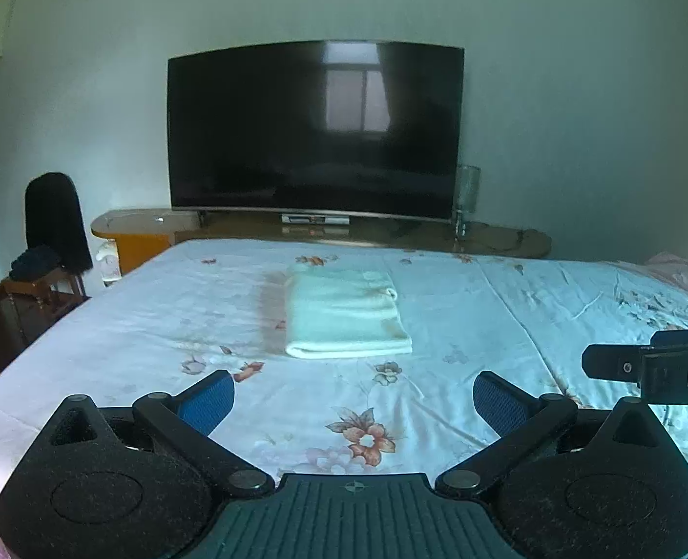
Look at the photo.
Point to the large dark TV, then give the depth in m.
(316, 130), 1.30 metres
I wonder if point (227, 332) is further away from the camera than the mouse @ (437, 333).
Mouse not visible
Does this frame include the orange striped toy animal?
No
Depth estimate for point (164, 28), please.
1.36 metres
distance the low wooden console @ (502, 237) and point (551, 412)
1.49 metres
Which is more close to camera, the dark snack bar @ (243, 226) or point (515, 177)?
Dark snack bar not found
